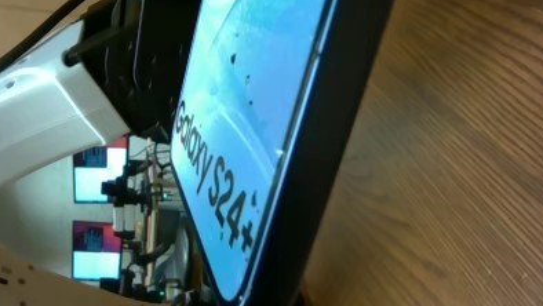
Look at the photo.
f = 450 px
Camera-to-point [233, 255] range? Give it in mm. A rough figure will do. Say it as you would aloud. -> sixty-five millimetres
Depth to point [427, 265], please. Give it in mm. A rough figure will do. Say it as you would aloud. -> three hundred eighteen millimetres
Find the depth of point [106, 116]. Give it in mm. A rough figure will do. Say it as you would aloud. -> two hundred thirty-one millimetres
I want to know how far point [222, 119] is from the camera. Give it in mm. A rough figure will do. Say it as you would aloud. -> eighty millimetres
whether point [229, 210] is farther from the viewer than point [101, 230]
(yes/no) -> no
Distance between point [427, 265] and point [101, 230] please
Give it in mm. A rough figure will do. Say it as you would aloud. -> three thousand three hundred forty-six millimetres
